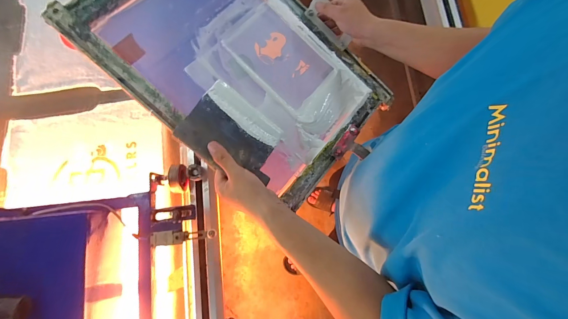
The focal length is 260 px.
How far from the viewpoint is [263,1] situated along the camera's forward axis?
59.6 centimetres

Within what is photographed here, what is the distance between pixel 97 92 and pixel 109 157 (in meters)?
0.209

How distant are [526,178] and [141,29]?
2.002ft

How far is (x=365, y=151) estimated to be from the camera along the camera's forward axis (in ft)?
1.793

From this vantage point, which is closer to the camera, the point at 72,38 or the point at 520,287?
the point at 520,287

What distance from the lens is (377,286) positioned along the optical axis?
0.349 meters

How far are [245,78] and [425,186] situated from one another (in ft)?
1.337

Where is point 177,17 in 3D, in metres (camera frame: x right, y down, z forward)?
(-0.218, -0.291, 0.540)

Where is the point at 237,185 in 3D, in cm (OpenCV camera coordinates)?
(-7.1, 4.0, 40.4)

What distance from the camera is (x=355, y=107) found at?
1.970ft

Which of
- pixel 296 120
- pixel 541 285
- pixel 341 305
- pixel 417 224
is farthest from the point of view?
pixel 296 120

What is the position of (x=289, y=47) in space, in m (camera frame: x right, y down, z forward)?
(0.013, -0.251, 0.590)

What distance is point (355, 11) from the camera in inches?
20.57

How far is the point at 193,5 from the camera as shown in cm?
54.7

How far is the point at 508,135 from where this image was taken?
21.0 cm

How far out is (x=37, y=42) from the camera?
774 mm

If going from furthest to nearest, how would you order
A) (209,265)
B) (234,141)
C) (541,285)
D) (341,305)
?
(209,265) → (234,141) → (341,305) → (541,285)

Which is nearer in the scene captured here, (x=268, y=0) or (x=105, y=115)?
(x=268, y=0)

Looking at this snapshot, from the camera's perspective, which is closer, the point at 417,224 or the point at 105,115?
the point at 417,224

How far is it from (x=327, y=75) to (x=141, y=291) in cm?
67.7

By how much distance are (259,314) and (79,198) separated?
1.052 metres

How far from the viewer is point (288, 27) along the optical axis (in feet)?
1.964

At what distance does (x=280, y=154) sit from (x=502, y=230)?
39.2 centimetres
